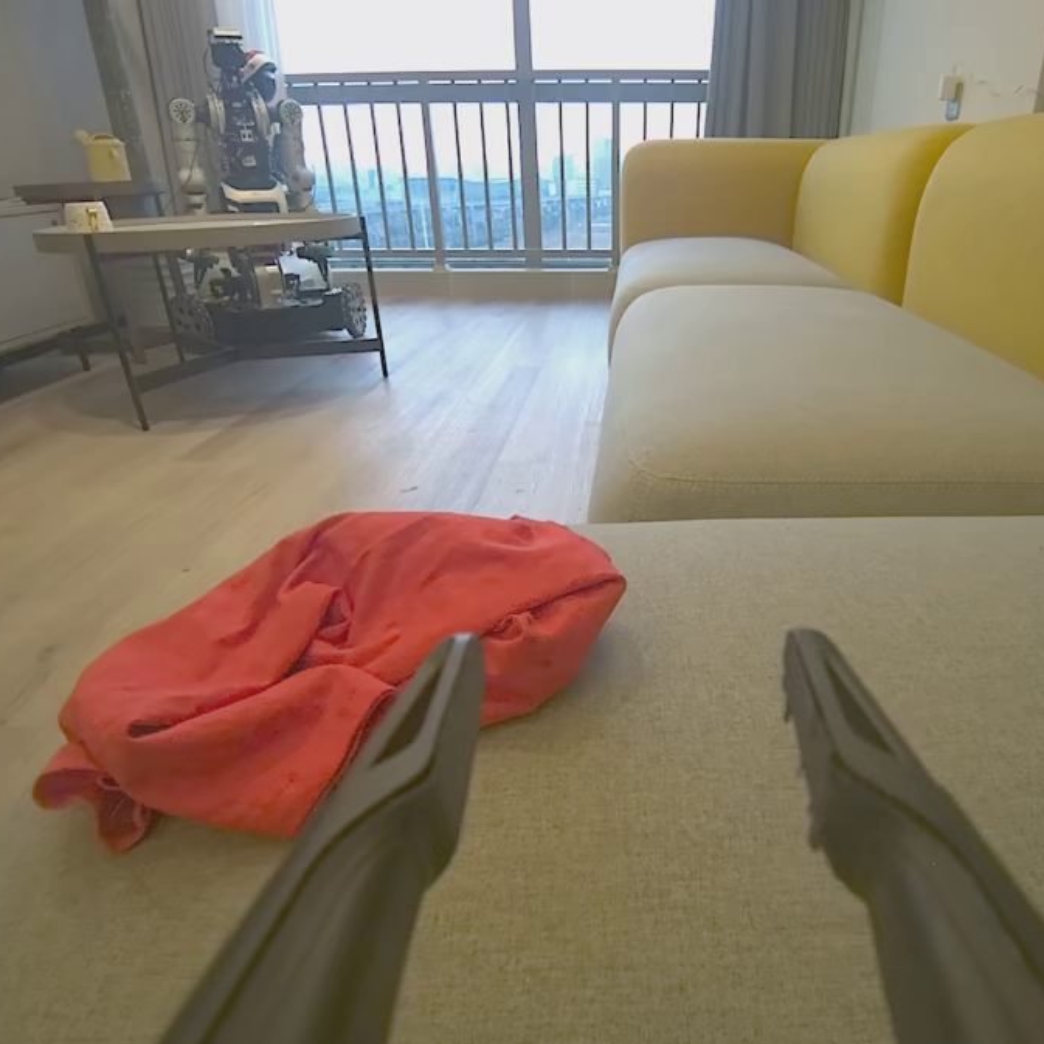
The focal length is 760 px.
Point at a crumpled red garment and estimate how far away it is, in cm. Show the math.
Location: (335, 666)
Edge pixels: (54, 807), (579, 536)
Size in pixels = √((579 - 54)² + (807 - 536)²) = 591 px
Real size ≈ 21.9 cm
Distance from the camera = focal length × real size / size in pixels = 760 × 21.9 / 591 = 28.2 cm
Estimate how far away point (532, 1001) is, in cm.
21.4
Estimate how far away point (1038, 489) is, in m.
0.682
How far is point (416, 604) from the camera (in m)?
0.325
